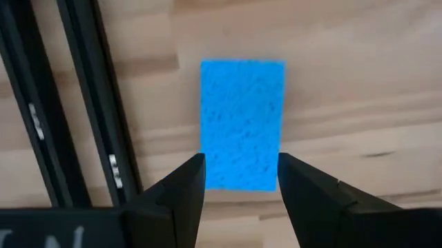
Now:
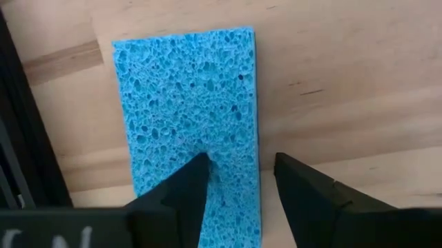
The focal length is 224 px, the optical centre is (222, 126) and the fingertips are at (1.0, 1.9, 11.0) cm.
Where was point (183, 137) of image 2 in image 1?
[237, 124]
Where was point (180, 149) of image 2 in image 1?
[234, 131]
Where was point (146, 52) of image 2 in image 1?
[221, 69]
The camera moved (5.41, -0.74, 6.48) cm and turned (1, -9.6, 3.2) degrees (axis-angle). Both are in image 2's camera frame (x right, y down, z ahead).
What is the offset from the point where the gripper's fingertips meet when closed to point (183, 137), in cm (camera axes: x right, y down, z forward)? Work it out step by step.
Match in image 1: (237, 124)
Lens distortion: small
Corrected for the turn = (237, 124) rotated by (-1, 9.6, -3.2) degrees = (275, 126)
Shift in x = 275 - 183 = 92 px
Pixels from centre = 275 - 222 = 53 px
Depth = (focal length * move right - pixels from centre * move ahead) / shift = (224 * 5.41 - 53 * 6.48) / 92 = (1211.84 - 343.44) / 92 = 868.4 / 92 = 9.4 cm
Right of the camera = (x - centre x) * depth / focal length = (183 - 222) * 9.4 / 224 = -1.6 cm
Down from the camera = (y - centre y) * depth / focal length = (137 - 126) * 9.4 / 224 = 0.5 cm
From the fingertips = (right, down, depth) - fingertips = (-1.6, 0.5, 9.4) - (1.0, 1.9, 11.0) = (-2.6, -1.4, -1.6) cm
Is that point where the fingertips would close? no
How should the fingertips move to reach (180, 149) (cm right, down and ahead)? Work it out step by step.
Match in image 1: (234, 131)
Lens distortion: small
Corrected for the turn = (234, 131) rotated by (-1, 9.6, -3.2) degrees = (273, 133)
Shift in x = 273 - 180 = 93 px
Pixels from centre = 273 - 222 = 51 px
Depth = (focal length * move right - pixels from centre * move ahead) / shift = (224 * 5.41 - 51 * 6.48) / 93 = (1211.84 - 330.48) / 93 = 881.36 / 93 = 9.5 cm
Right of the camera = (x - centre x) * depth / focal length = (180 - 222) * 9.5 / 224 = -1.8 cm
Down from the camera = (y - centre y) * depth / focal length = (149 - 126) * 9.5 / 224 = 1.0 cm
From the fingertips = (right, down, depth) - fingertips = (-1.8, 1.0, 9.5) - (1.0, 1.9, 11.0) = (-2.8, -0.9, -1.5) cm
Is that point where the fingertips would close? maybe
